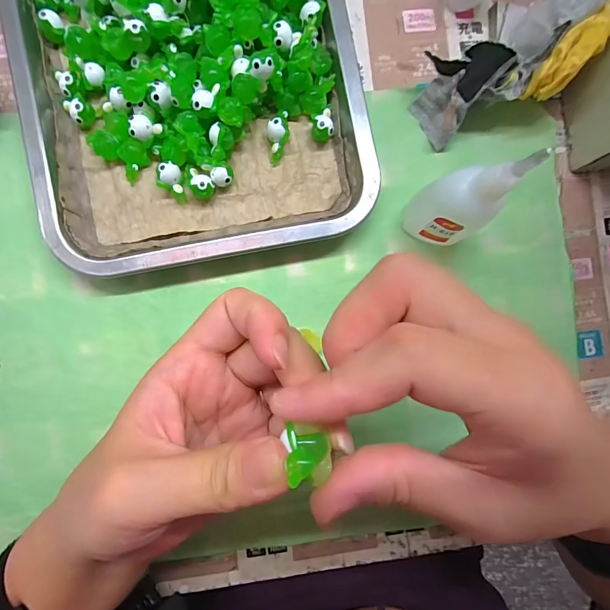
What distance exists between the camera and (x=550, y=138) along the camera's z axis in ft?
0.900

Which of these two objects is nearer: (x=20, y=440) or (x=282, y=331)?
(x=282, y=331)

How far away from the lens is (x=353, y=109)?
23.8 cm

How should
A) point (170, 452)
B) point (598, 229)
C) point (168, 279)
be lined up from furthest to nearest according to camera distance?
point (598, 229), point (168, 279), point (170, 452)

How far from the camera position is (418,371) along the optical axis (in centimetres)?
9.0

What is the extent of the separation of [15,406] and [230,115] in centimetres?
22.9

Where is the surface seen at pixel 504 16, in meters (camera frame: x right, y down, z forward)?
(0.138, -0.201, 0.274)

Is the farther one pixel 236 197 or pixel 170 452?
pixel 236 197

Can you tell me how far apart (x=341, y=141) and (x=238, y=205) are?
0.081 metres

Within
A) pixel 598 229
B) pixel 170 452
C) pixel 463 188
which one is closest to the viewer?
pixel 170 452

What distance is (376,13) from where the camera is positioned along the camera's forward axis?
0.270 meters

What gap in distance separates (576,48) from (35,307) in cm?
37.2

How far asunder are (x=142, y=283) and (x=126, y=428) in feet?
0.416

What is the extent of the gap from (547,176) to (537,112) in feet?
0.151

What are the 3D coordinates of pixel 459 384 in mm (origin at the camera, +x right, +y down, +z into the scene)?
(39, 20, 91)

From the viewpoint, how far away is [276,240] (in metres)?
0.223

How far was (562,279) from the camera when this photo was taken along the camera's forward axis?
0.870ft

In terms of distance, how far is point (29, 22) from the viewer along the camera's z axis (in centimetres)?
21.8

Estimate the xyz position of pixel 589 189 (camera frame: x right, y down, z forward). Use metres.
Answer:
(0.208, -0.084, 0.283)

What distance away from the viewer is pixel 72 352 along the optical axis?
21.9cm

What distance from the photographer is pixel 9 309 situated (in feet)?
0.699

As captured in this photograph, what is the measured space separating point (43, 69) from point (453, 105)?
0.857ft
